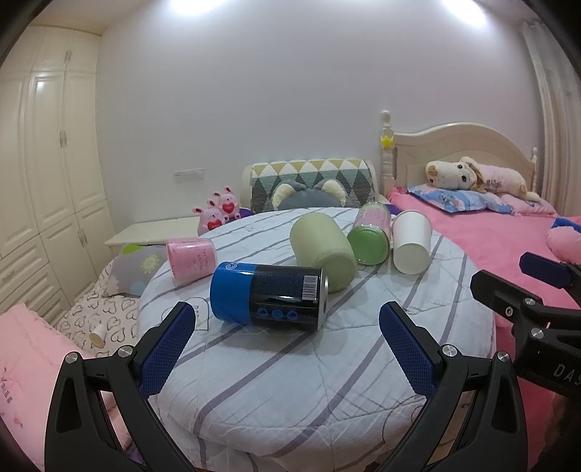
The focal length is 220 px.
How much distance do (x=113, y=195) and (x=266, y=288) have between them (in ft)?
6.383

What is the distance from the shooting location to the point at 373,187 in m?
1.097

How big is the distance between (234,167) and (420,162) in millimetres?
1159

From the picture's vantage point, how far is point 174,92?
1103mm

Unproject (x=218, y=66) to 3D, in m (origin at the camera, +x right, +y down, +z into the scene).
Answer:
(-0.408, -1.044, 1.028)

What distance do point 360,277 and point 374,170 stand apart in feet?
3.321

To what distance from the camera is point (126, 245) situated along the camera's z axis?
3.781 ft

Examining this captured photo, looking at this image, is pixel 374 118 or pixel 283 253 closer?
pixel 283 253

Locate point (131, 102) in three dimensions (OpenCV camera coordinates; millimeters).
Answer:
(-1122, -990, 1120)

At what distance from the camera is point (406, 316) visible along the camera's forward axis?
0.087 m

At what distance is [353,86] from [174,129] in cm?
115.0

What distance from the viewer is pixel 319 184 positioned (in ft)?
3.431

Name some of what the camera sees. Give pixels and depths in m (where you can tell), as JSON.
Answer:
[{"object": "patterned headboard cushion", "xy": [312, 181], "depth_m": 1.119}, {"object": "pale green cup", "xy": [321, 250], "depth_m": 0.253}, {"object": "white paper cup", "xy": [412, 241], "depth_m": 0.256}, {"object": "round striped cushion", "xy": [290, 381], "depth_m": 0.158}, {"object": "pink cup", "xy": [191, 261], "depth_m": 0.285}, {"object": "small paper cup", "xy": [97, 333]}]

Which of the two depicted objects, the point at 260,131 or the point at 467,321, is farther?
the point at 260,131

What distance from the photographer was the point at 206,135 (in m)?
1.237

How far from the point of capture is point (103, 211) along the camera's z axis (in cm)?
144.1

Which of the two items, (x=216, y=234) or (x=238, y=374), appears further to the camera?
(x=216, y=234)

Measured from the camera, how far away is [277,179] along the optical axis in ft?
3.747
